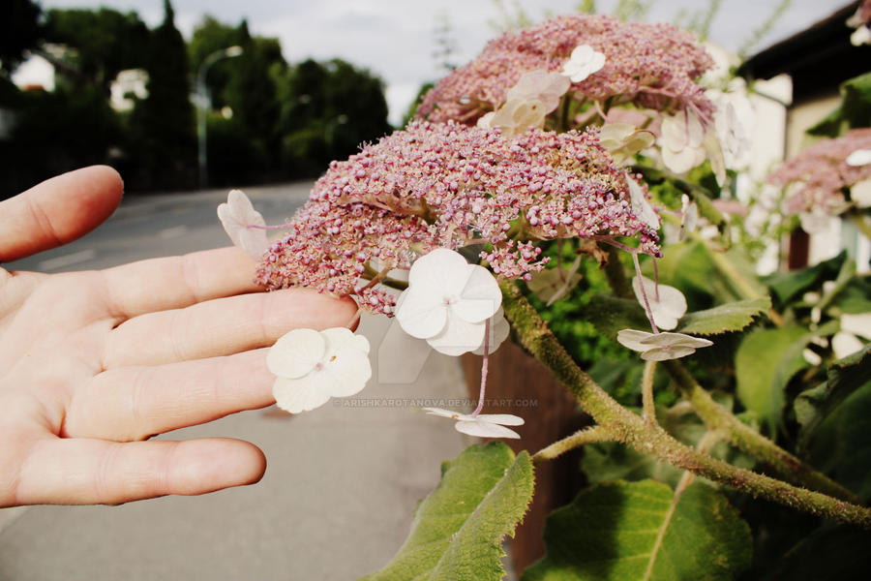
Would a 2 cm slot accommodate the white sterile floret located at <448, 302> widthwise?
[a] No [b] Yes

[a] No

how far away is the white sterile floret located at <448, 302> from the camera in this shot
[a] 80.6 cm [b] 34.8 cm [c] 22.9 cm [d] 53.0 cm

[c] 22.9 cm

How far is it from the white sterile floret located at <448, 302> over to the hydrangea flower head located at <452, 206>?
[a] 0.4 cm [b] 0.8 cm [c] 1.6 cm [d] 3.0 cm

[d] 3.0 cm

